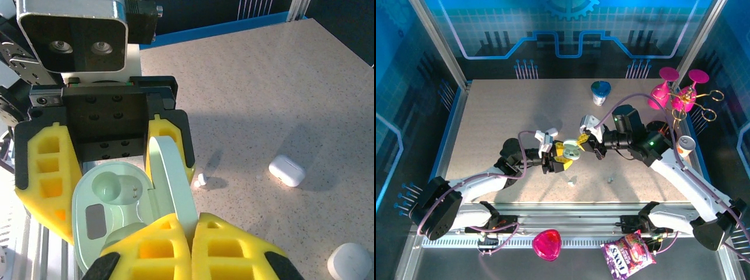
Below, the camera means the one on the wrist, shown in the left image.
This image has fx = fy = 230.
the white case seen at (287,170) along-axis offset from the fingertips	27.0cm
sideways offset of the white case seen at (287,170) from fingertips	Right by 17.2cm
